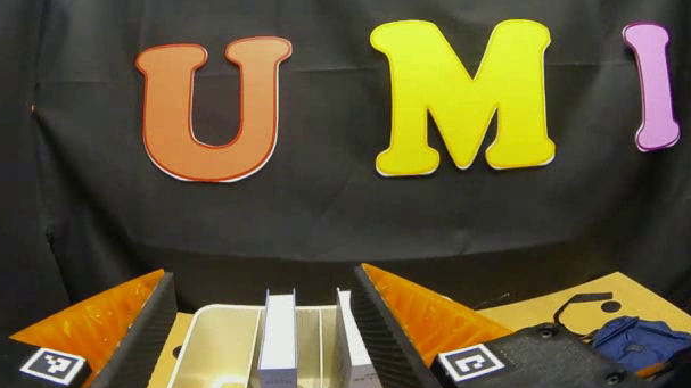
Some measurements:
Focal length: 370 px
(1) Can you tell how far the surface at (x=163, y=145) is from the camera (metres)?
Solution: 0.585 m
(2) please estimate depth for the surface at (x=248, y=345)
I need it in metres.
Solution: 0.454 m
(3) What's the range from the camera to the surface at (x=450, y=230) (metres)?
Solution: 0.635 m
